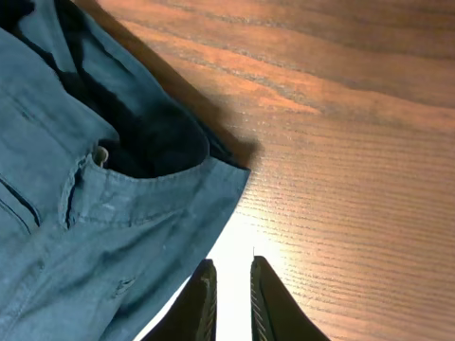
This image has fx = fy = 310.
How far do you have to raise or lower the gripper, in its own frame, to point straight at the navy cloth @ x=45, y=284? down: 4.2 in
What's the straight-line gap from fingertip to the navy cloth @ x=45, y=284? 8.1 in
